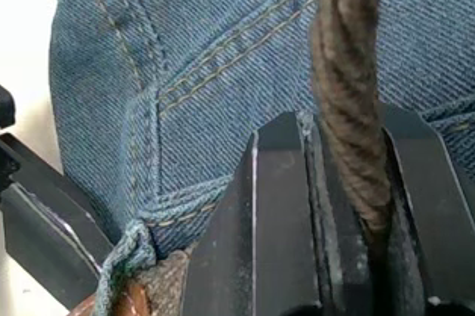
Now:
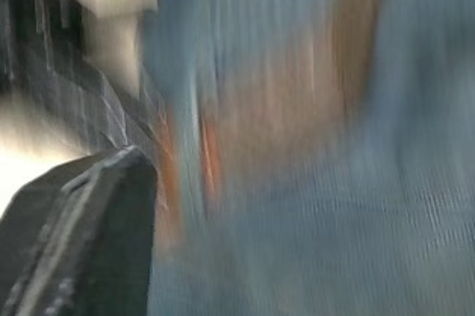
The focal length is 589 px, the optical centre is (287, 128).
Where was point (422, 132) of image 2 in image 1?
out of view
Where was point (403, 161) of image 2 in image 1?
hidden
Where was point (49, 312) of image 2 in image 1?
on the gripper
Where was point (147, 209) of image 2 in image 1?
on the gripper
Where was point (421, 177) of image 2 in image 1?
out of view
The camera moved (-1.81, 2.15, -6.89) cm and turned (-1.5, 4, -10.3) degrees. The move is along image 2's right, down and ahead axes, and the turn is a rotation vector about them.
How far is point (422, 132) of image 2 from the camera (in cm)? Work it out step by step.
Same point in image 1: out of view, so can't triangulate
Depth ≈ 17.5 cm
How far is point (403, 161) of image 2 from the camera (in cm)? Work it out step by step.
Same point in image 1: hidden, so can't triangulate
Depth ≈ 17.5 cm
